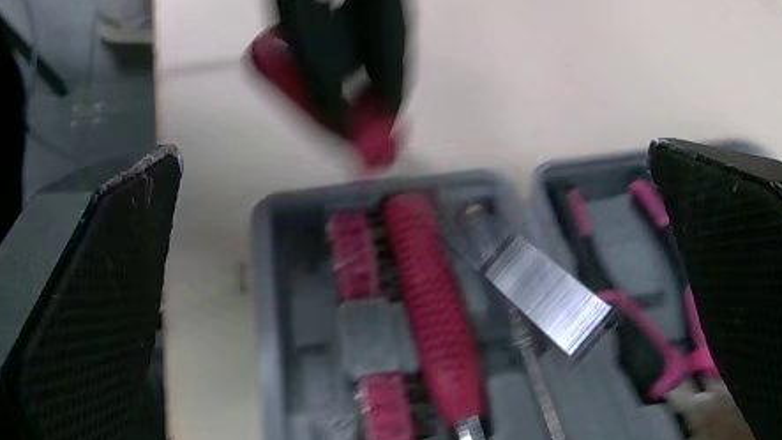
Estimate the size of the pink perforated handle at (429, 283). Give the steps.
True span ≈ 9.7 cm
Opposite edges: (407, 195), (464, 419)
Apparent span = √((464 − 407)² + (419 − 195)²) = 231 px
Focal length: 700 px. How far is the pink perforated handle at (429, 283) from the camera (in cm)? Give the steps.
Distance from the camera = focal length × true span / apparent span = 700 × 9.7 / 231 = 29.4 cm
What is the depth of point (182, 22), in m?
0.43
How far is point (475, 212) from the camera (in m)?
0.31
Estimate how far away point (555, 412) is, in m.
0.25
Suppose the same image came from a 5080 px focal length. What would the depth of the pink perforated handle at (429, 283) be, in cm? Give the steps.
Distance from the camera = focal length × true span / apparent span = 5080 × 9.7 / 231 = 213.3 cm
